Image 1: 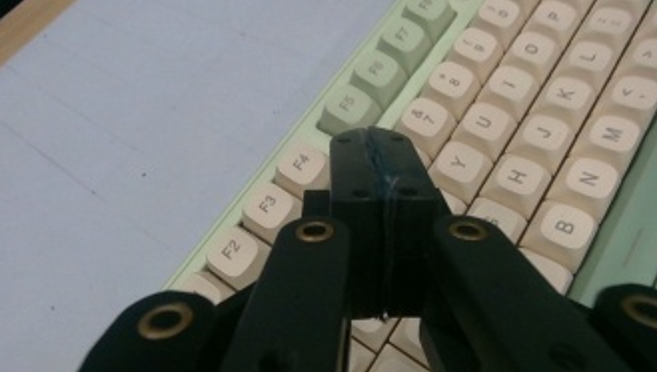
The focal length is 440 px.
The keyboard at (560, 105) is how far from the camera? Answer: Estimated at 14.7 centimeters.
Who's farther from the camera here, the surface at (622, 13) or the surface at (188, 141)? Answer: The surface at (188, 141) lies farther out.
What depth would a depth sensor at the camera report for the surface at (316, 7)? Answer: Maybe 25.3 centimeters.
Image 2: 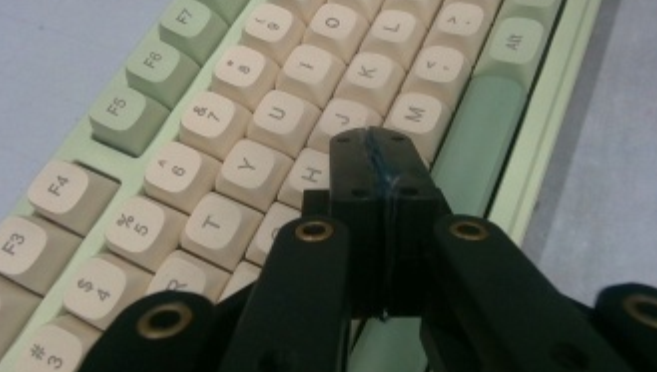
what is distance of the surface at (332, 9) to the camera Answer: About 14.5 centimeters.
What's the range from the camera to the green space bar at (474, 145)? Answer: 11.9 centimeters, roughly.
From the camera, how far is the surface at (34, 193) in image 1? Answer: It's roughly 23.5 centimeters from the lens.
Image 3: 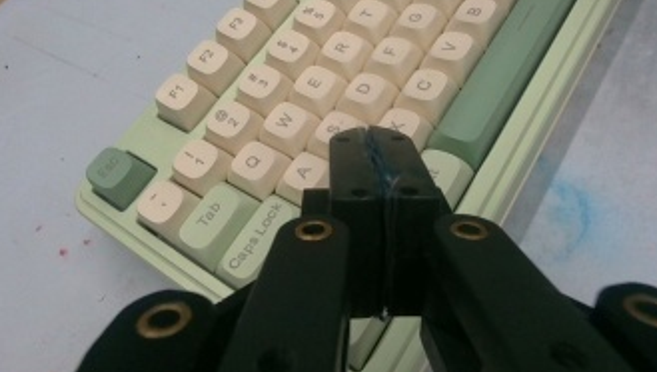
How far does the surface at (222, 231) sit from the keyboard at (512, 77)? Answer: The distance is about 10.8 centimeters.
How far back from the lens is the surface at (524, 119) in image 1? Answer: Roughly 15.4 centimeters from the viewpoint.
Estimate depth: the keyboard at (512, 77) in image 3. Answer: Estimated at 14.3 centimeters.
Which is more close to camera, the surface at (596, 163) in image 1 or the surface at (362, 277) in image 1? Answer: Looks like the surface at (362, 277) in image 1.
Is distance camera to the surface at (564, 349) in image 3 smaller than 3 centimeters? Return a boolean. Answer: False
